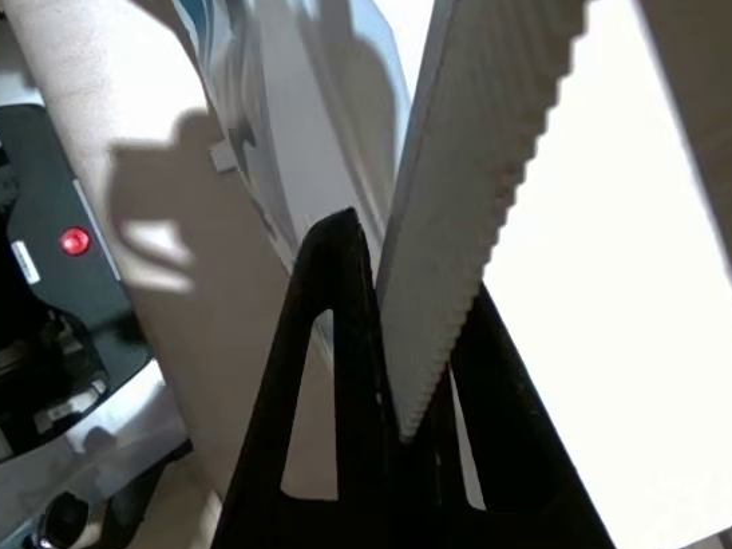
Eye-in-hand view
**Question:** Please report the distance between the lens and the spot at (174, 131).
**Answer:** 29.5 cm

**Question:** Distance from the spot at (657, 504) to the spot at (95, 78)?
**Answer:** 25.7 cm

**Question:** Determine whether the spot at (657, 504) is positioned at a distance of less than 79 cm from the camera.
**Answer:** yes

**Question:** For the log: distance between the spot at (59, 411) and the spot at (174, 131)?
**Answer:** 63.8 cm

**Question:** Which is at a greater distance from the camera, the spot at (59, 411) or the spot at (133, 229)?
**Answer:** the spot at (59, 411)

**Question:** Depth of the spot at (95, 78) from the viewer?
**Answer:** 29.3 cm

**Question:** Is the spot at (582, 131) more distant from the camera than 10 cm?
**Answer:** yes

